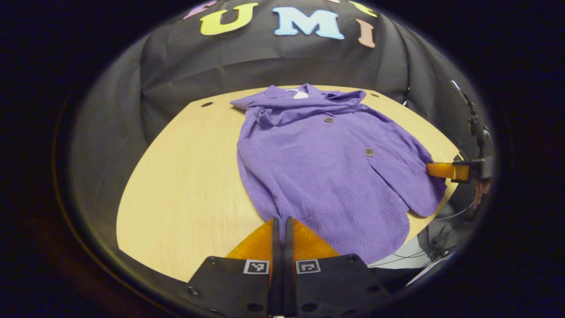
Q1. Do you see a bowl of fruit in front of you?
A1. No, there isn't one.

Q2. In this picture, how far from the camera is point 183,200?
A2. 183 millimeters

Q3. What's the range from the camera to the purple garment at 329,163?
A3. 229 millimeters

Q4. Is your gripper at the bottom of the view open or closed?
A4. It looks closed.

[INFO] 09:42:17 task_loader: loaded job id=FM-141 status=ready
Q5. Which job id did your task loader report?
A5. FM-141

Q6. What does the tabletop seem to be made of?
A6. It seems to be made of light-coloured wood or a wood-look laminate.

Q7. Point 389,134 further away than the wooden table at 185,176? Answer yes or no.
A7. yes

